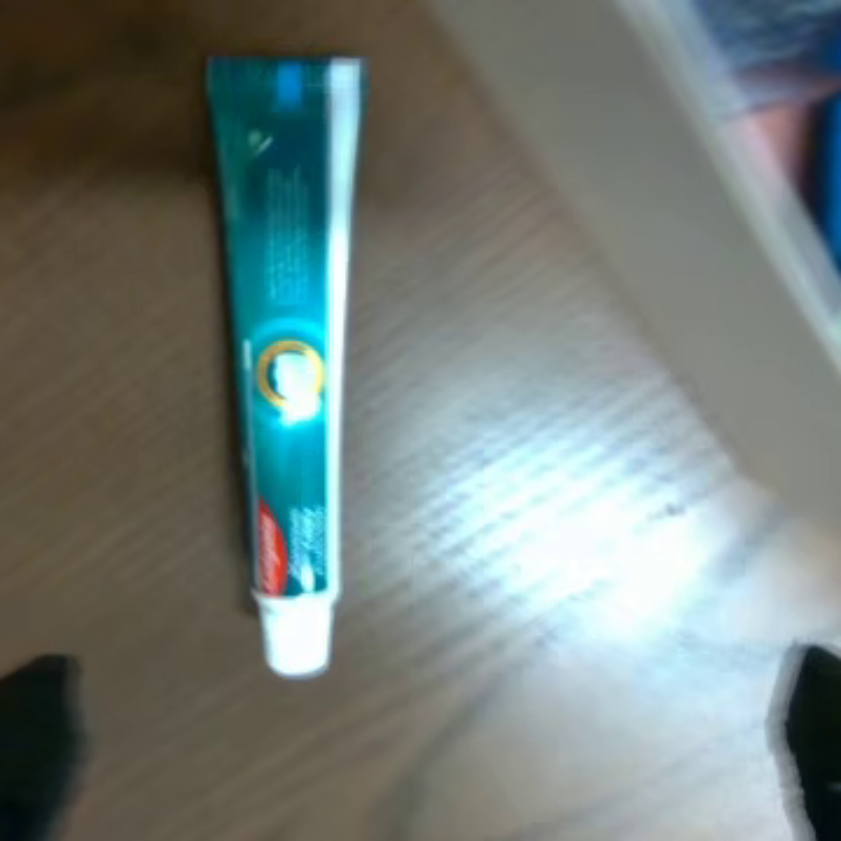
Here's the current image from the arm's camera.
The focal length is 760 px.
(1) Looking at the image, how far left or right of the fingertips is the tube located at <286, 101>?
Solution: left 2.7 centimeters
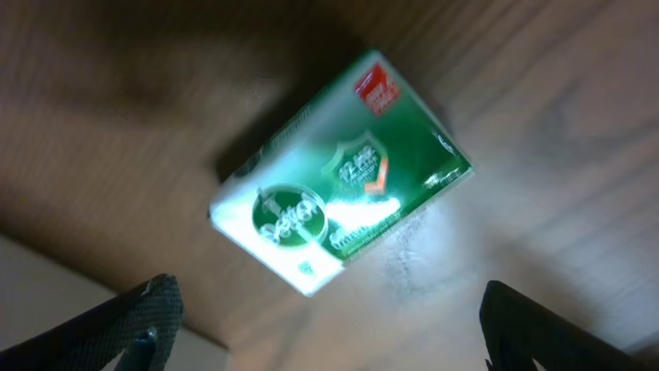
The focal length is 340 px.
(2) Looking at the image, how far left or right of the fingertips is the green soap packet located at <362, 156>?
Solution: right 1.2 centimeters
